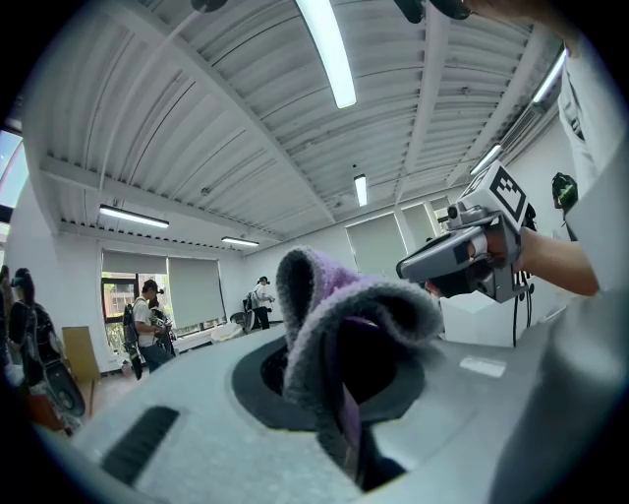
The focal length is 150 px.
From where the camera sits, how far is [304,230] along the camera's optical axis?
15.874 ft

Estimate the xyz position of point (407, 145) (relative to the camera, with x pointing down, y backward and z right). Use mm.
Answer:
(-1803, -2057, 1510)

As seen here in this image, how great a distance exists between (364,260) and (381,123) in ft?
11.609

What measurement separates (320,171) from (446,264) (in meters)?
2.644

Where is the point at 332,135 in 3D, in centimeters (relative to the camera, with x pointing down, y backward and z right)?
(-151.7, -170.1, 16.3)

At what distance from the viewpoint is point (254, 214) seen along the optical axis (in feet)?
10.391

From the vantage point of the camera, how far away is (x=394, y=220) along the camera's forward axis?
14.081 ft

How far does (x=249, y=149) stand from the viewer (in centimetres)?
157.4

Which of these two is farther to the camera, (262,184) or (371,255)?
(371,255)

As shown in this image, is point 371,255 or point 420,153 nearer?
point 420,153

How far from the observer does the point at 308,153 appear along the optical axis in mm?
1926

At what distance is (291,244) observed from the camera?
5075 millimetres

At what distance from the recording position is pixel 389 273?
4.153 m

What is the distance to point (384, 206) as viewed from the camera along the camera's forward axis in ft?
13.536

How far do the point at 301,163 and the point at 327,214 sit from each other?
5.862 ft

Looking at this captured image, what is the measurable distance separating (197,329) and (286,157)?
500.0 cm

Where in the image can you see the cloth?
[339, 324]

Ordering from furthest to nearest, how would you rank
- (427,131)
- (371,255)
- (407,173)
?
(371,255) → (407,173) → (427,131)
